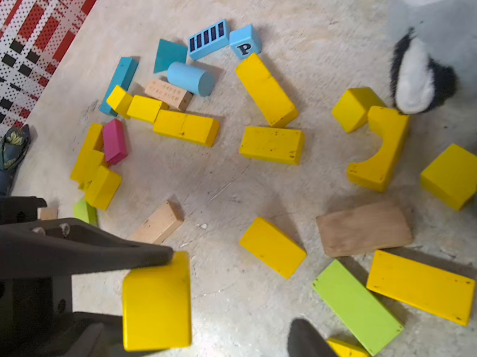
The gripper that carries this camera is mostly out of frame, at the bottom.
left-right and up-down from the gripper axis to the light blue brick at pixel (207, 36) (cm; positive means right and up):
(1.4, 6.5)
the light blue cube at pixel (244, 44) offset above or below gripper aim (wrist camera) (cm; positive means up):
6.0
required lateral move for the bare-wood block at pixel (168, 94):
left
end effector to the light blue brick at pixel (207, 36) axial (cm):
37.0
